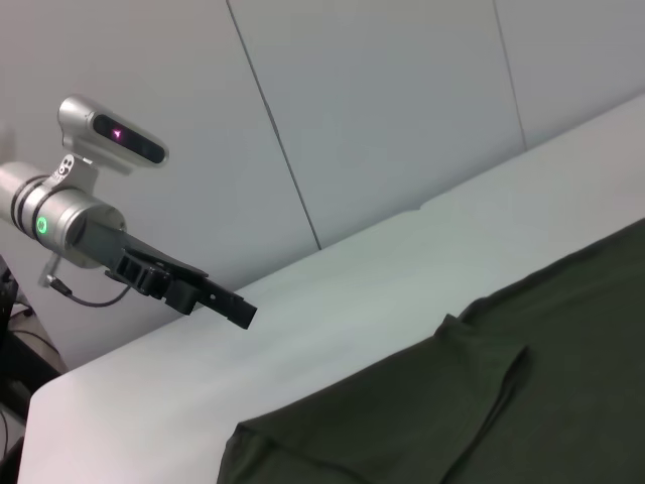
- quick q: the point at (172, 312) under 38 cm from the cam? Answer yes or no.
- No
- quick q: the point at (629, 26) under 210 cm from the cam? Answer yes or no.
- Yes
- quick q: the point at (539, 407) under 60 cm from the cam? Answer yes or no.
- Yes
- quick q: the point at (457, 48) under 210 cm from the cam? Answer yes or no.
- Yes
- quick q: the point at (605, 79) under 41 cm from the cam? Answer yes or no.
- No
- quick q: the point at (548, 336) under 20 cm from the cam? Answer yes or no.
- No
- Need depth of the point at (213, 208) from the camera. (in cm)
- Approx. 85.4 cm
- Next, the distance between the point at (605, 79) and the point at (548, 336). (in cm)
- Approx. 66.1 cm
